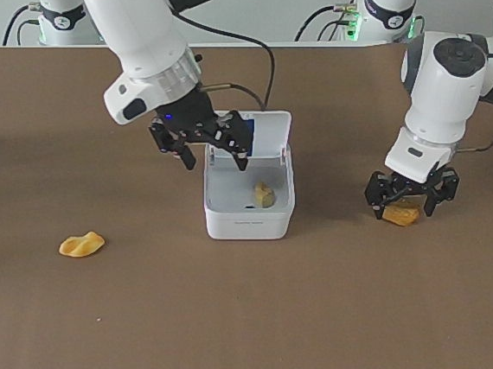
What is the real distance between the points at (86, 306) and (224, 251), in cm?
24.9
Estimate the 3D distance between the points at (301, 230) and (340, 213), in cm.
8.3
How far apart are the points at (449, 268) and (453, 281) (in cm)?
2.3
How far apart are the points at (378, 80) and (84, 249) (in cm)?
72.1
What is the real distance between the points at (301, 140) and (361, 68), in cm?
25.7
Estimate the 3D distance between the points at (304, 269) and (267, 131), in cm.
25.0
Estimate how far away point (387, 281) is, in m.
0.917
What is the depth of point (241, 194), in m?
1.010
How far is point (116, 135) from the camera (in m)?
1.092
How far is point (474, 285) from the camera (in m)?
0.912
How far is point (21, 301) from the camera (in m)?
0.883
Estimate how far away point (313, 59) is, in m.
1.232
